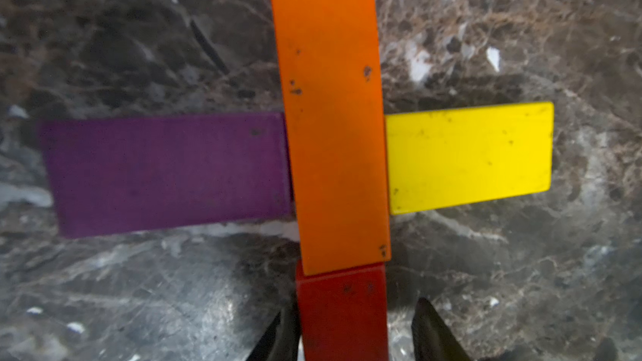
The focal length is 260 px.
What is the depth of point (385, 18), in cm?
8.7
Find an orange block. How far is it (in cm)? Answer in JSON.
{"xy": [329, 101], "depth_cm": 7.4}
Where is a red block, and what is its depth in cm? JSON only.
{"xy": [343, 323], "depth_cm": 8.3}
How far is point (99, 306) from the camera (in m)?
0.08
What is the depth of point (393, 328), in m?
0.11
